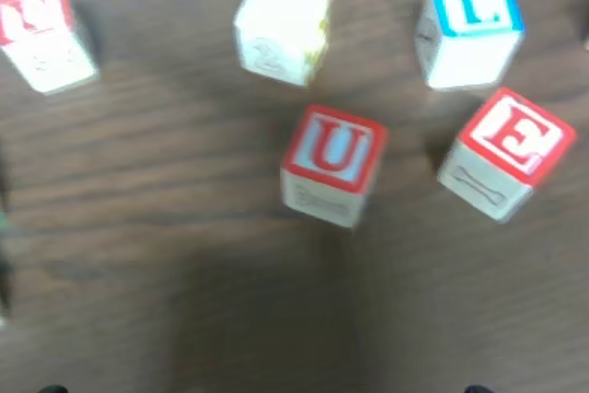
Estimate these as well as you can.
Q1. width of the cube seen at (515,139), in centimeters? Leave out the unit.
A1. 3.0

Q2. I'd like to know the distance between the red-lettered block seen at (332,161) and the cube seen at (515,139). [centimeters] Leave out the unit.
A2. 6.4

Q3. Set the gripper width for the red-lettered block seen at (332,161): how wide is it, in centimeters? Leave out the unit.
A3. 3.1

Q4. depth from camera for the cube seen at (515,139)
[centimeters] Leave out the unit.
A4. 16.9

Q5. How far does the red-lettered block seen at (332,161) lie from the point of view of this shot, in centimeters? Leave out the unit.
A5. 17.1

